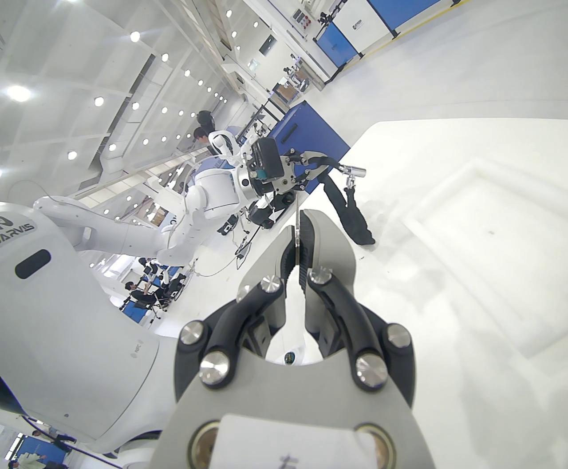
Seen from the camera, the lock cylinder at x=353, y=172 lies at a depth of 433 mm.
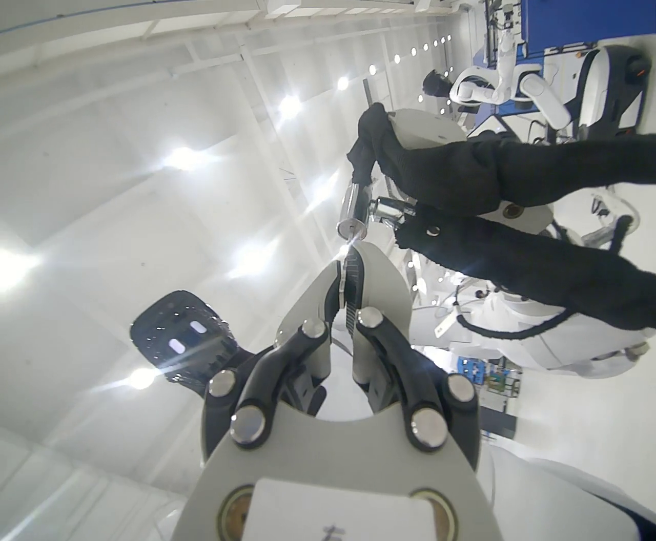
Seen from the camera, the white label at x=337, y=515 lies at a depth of 44 mm.
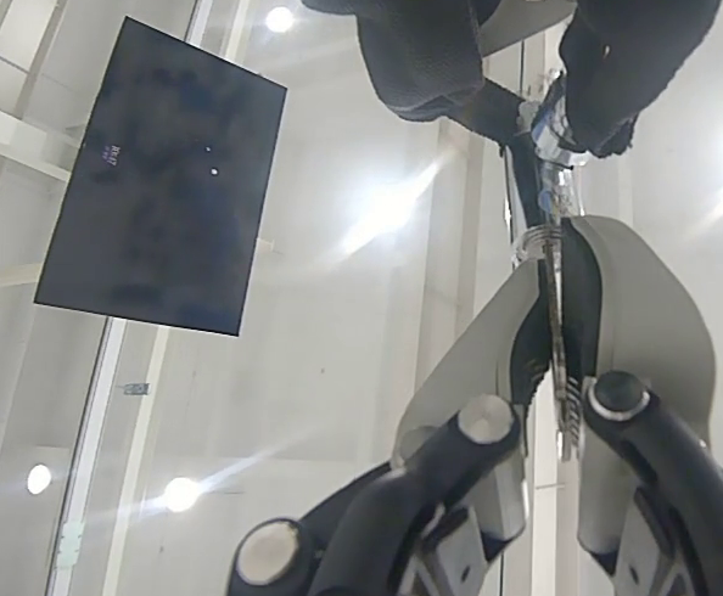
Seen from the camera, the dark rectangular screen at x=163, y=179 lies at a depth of 3179 mm.
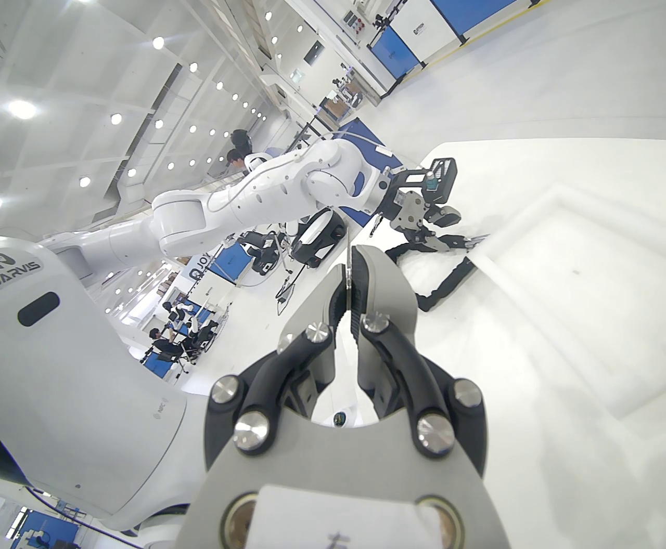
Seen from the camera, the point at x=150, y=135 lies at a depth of 4434 mm.
